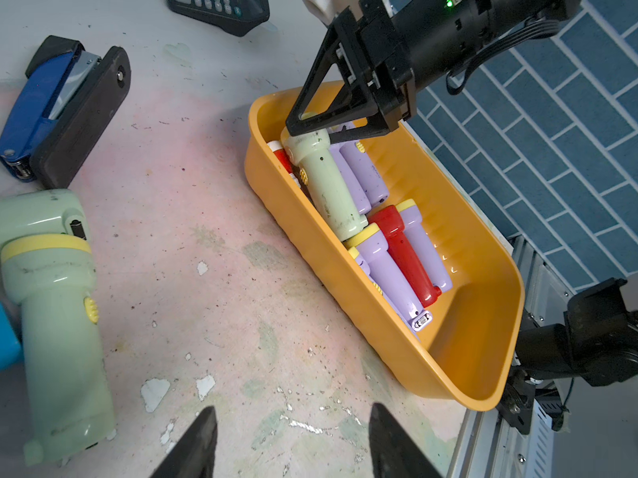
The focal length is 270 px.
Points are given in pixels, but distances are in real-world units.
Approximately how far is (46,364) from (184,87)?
30.2 centimetres

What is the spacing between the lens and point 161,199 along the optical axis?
24.3 centimetres

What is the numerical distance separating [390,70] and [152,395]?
0.270 m

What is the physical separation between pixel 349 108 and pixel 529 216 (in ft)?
1.905

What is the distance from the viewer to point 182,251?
0.759ft

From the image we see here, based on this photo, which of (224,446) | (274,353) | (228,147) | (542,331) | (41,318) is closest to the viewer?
(41,318)

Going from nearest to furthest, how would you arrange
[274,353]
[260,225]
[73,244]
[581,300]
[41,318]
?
[41,318]
[73,244]
[274,353]
[260,225]
[581,300]

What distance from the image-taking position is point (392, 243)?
33.0 cm

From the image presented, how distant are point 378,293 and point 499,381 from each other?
150 millimetres

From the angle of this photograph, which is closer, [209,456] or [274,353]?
[209,456]

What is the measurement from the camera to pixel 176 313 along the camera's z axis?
0.207 metres

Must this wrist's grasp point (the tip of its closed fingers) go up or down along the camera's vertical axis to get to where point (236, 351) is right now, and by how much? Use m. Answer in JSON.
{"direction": "down", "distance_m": 0.035}

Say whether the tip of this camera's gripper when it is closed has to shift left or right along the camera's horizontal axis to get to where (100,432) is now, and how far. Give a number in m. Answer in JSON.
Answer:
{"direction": "left", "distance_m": 0.114}

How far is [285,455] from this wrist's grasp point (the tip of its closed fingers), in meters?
0.156

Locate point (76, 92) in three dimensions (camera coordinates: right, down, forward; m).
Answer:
(-0.210, -0.119, 0.219)

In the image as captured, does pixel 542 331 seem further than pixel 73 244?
Yes

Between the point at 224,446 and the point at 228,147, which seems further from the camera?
the point at 228,147

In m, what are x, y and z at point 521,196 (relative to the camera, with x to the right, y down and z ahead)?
(0.418, -0.081, 0.610)

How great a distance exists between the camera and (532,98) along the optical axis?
1.752 feet

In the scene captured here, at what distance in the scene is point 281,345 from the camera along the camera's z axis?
24.2 centimetres

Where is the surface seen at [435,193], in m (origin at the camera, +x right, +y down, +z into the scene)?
(0.165, -0.059, 0.411)

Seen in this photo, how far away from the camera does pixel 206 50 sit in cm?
36.9

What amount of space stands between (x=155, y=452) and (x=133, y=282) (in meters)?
0.116

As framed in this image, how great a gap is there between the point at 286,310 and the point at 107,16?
0.380 metres

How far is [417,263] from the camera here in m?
0.328

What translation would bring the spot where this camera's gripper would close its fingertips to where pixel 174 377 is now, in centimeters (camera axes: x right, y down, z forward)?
(-10.0, 4.2, 9.6)

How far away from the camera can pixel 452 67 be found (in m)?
0.212
